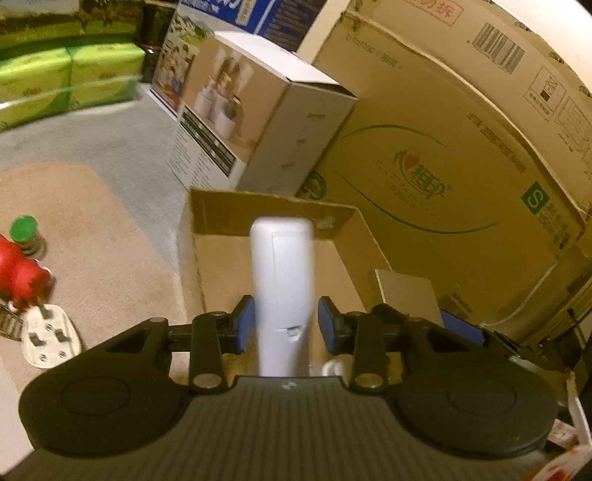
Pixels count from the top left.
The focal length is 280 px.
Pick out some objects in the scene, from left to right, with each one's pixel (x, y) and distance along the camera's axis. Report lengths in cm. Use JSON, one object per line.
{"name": "green tissue pack", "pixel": [101, 74], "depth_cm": 30.0}
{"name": "open cardboard box", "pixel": [214, 253], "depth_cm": 28.0}
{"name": "large cardboard box", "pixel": [255, 116], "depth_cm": 22.1}
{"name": "large cardboard box", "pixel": [285, 23], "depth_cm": 27.9}
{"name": "blue box", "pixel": [286, 23], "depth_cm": 28.0}
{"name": "large cardboard box", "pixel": [456, 197], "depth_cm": 26.7}

